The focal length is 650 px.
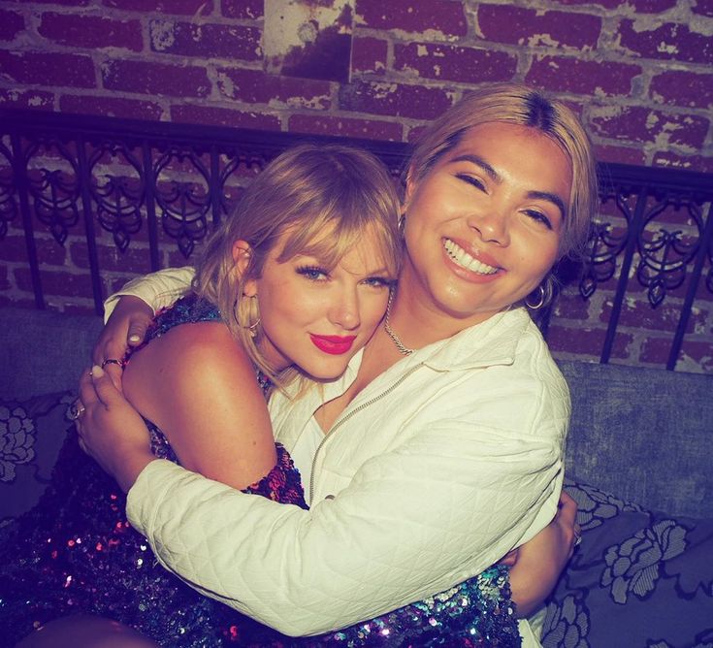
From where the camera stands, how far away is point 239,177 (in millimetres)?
2355

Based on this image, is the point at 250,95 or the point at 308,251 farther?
the point at 250,95

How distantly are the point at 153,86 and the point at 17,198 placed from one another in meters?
0.69

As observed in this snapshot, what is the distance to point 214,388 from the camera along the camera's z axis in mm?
1368

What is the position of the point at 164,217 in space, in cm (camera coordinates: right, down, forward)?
(-66, -37, 224)

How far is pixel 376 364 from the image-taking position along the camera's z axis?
5.56ft

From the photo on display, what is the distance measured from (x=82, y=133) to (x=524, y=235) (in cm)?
148

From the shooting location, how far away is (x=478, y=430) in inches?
48.3

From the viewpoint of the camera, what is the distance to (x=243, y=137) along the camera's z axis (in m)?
2.06

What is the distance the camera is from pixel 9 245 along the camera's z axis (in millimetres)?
2510

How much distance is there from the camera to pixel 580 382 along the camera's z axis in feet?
6.82

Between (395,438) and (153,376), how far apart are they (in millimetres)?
551

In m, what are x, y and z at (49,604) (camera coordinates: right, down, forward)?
(-0.67, 0.62, 1.43)

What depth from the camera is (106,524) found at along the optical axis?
1427mm

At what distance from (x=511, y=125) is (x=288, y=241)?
555mm

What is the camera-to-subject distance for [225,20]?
217cm

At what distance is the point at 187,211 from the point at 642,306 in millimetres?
1715

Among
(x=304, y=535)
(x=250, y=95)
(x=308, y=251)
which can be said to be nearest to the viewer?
(x=304, y=535)

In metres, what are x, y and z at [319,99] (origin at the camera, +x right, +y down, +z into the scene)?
(-0.13, -0.78, 2.27)

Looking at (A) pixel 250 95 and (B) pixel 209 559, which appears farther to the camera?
(A) pixel 250 95

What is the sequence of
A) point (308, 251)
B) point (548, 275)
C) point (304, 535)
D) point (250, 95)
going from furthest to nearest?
point (250, 95) > point (548, 275) > point (308, 251) > point (304, 535)

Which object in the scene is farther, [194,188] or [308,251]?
[194,188]

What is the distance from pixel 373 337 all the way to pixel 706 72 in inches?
56.3
